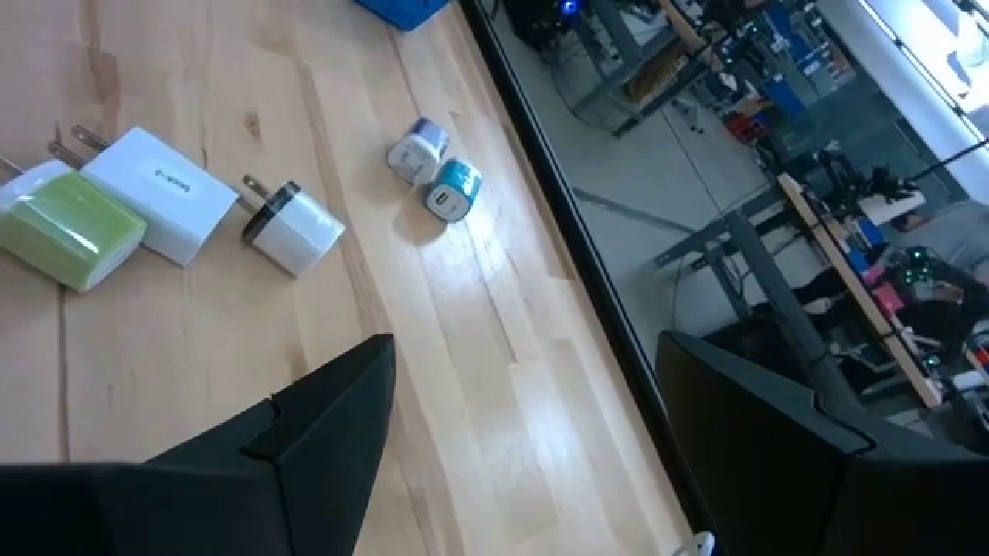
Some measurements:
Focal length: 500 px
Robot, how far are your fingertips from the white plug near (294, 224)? Roughly 6.3 inches.
